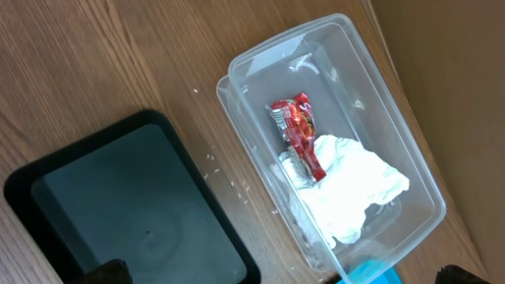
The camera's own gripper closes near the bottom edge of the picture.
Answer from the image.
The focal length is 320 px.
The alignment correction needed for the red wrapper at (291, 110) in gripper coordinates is 1 cm to the right and 6 cm down.
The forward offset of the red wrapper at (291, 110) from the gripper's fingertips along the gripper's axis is 39 cm.
